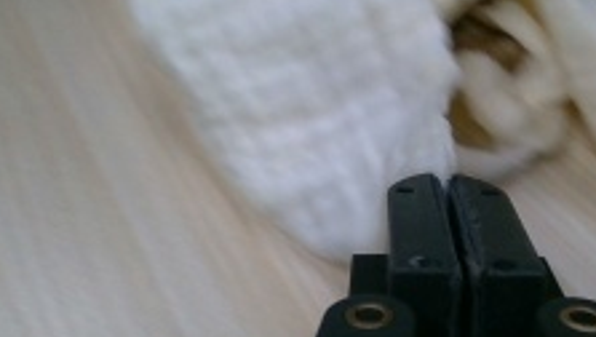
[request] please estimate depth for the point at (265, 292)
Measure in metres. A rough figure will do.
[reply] ~0.15 m.
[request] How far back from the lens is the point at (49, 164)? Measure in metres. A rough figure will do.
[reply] ~0.19 m.
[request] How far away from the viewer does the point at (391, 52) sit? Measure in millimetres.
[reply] ~136 mm.
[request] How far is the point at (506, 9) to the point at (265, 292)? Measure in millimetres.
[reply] ~93 mm.
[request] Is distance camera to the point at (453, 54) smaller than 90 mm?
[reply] No.
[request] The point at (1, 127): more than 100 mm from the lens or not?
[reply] Yes.
